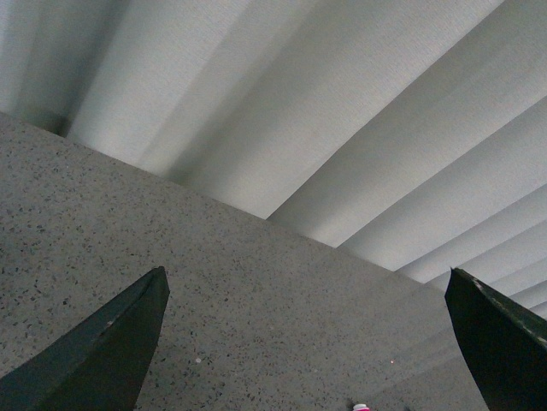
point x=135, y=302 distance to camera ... 8.1 cm
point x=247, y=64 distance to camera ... 29.6 cm
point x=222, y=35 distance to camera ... 24.7 cm
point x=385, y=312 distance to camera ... 48.3 cm
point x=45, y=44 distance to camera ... 25.5 cm
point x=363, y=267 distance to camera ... 53.2 cm
